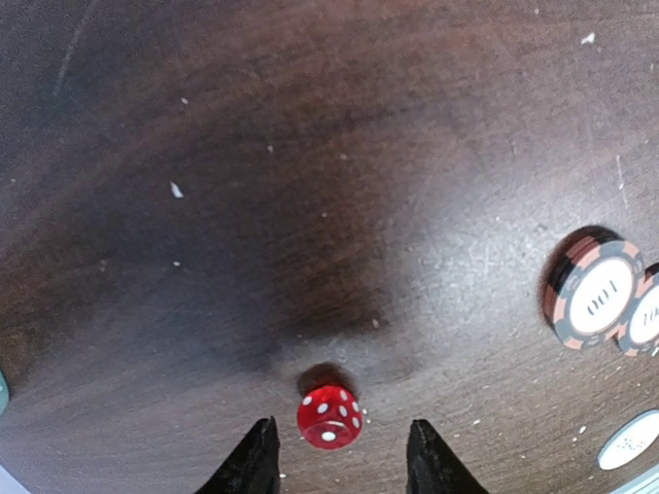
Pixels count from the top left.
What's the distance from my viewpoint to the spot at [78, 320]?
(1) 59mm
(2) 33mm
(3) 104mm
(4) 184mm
(3)
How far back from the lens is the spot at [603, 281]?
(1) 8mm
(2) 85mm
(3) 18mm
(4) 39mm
(2)
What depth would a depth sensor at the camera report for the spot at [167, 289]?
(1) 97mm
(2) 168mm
(1)
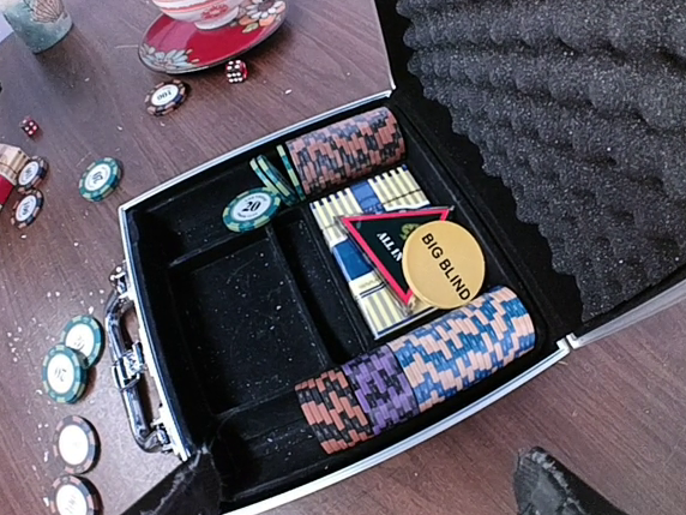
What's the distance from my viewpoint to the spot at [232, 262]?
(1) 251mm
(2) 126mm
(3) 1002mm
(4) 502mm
(1)
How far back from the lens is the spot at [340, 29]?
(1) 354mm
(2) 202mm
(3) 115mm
(1)
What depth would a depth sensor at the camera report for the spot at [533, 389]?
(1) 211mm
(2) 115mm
(1)
